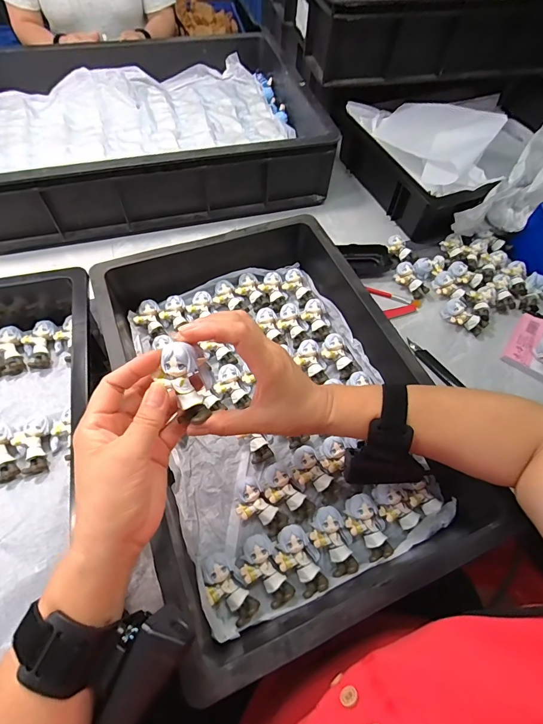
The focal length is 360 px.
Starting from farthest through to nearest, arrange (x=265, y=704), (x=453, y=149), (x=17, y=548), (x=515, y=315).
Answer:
(x=453, y=149)
(x=515, y=315)
(x=265, y=704)
(x=17, y=548)

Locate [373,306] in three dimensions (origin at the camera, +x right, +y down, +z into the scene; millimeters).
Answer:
(126, -68, 441)

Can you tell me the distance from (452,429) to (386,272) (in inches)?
13.52

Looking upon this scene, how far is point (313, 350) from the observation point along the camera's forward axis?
0.476m

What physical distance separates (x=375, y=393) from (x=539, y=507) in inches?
6.03

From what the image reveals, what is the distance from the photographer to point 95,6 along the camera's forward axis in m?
0.957

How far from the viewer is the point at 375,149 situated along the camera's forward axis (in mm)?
618

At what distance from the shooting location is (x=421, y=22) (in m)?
0.592

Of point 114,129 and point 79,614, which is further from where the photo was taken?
point 114,129

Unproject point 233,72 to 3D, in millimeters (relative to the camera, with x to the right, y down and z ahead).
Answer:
(-80, -613, 758)

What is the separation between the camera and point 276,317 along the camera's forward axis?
1.668 ft

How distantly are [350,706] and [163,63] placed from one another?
3.318ft

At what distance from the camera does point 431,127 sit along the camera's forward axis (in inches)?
26.17

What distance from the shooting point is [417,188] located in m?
0.570

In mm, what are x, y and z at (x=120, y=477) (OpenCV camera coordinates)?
(-92, 70, 218)

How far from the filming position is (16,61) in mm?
680

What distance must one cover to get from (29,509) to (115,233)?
17.21 inches

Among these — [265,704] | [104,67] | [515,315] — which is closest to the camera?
[265,704]

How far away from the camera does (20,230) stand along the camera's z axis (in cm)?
56.4

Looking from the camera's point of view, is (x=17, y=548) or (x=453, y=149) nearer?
(x=17, y=548)

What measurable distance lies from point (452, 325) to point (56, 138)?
2.462 ft

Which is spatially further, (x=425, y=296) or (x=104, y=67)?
(x=104, y=67)

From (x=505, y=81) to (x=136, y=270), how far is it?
0.816 m
